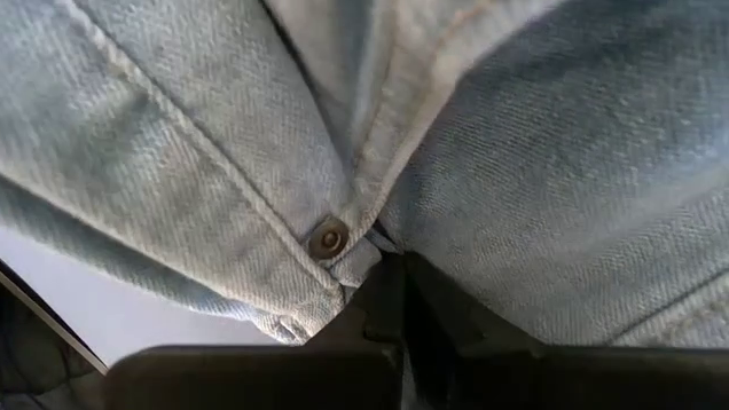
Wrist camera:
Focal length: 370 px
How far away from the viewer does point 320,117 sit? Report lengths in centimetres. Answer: 9.2
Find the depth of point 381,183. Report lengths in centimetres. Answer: 9.4
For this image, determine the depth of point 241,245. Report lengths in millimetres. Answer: 99
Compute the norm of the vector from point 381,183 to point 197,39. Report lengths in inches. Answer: 2.1
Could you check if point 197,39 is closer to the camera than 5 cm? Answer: no
